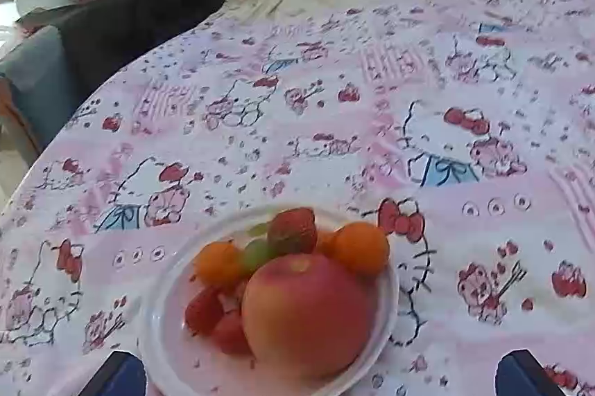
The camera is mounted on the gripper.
(1) Would a 3.7 centimetres slot accommodate the red apple near 308,315 widthwise? True or false?
Solution: false
(2) Depth of the strawberry near 204,311 from the viewer? Report lengths in cm. No need to be exact.
Solution: About 31 centimetres from the camera.
(3) So how far away from us is the green fruit near 258,252 in this picture? Report lengths in cm. No need to be exact.
Solution: The camera is 31 centimetres from the green fruit near 258,252.
